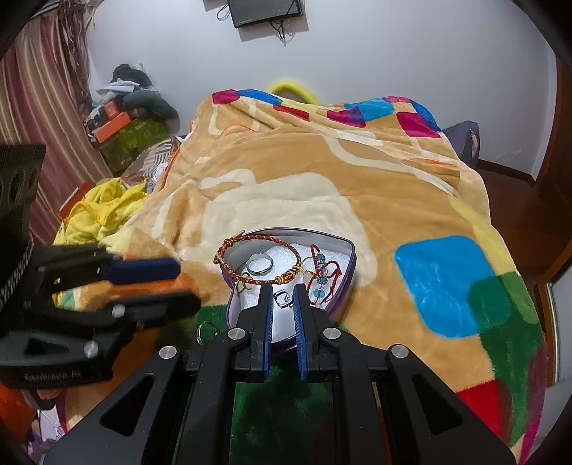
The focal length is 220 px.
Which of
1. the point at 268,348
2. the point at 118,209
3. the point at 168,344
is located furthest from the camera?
the point at 118,209

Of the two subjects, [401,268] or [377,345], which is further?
[401,268]

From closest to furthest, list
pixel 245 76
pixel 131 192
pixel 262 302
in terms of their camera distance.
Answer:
pixel 262 302, pixel 131 192, pixel 245 76

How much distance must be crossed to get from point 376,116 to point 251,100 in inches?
14.26

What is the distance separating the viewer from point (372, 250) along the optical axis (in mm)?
184

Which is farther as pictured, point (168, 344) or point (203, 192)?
point (203, 192)

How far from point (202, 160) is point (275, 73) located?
3.399 ft

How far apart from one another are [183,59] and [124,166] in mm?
929

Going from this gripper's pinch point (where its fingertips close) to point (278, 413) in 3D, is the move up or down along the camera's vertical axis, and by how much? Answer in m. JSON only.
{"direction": "down", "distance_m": 0.072}

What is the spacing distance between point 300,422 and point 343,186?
0.24m

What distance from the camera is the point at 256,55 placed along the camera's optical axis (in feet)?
3.29

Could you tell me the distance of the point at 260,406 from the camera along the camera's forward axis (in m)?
0.11

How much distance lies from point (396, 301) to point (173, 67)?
1.81 meters

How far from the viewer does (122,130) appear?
1119 millimetres

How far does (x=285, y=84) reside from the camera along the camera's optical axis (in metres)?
1.10

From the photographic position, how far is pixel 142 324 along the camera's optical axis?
0.09 metres

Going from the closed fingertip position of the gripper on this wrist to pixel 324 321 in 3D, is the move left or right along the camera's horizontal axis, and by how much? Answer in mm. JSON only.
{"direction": "right", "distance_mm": 18}

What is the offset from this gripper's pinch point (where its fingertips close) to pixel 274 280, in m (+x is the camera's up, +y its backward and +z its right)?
(0.006, -0.024, -0.004)

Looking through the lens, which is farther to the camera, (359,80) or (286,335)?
(359,80)

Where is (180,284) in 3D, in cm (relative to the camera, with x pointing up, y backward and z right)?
(-4.5, -19.0, -9.3)

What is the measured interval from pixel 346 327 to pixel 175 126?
191.1 centimetres

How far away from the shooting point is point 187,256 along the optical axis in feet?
0.70

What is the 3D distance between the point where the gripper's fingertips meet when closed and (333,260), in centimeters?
4.9

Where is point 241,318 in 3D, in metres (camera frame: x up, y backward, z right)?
(-0.036, -0.092, -0.017)

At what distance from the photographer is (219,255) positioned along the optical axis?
16.2 cm

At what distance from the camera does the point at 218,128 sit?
1.759ft

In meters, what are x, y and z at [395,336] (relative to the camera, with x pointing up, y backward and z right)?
(-0.067, -0.123, 0.079)
